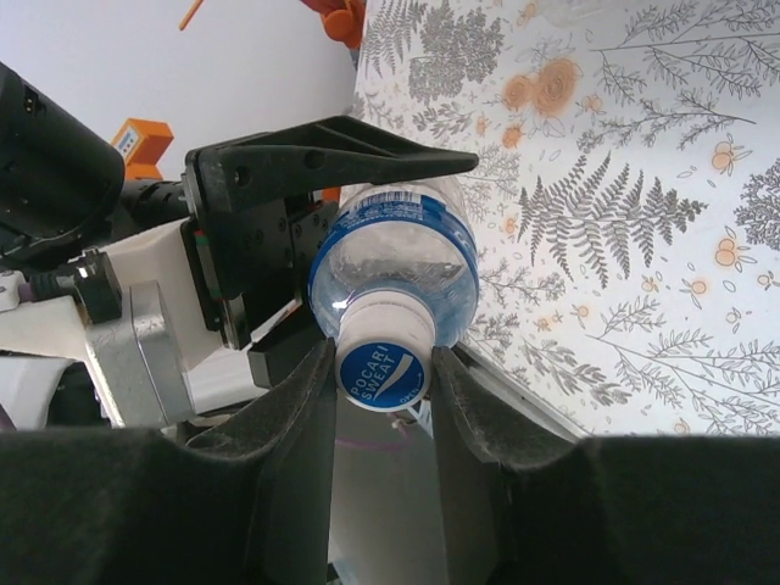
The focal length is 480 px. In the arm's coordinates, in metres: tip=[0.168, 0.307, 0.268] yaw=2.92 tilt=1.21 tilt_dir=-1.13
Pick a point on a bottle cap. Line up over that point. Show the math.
Bottle cap: pixel (383, 357)
Going straight down, the gripper lands at: (757, 317)
Offset right in the image ≈ 0.012 m, ignoring height (the point only appears left of the landing spot because of the viewpoint)
Offset up in the image ≈ 0.001 m
Image right, in the arm's axes = (cos(yaw), sin(yaw)) = (cos(2.92), sin(2.92)) = (-0.976, 0.220)
Image up, in the arm's axes = (-sin(yaw), cos(yaw)) = (-0.220, -0.976)
Move = offset right · image right + offset up · image up = 0.012 · (-0.976, 0.220) + 0.001 · (-0.220, -0.976) = (-0.012, 0.002) m
Goal = tip + move = (0.168, 0.307) + (-0.012, 0.002) = (0.156, 0.309) m
Length of the move = √((-0.012)² + 0.002²) = 0.012 m
Already lined up (within 0.02 m)? 0.012 < 0.02, so yes
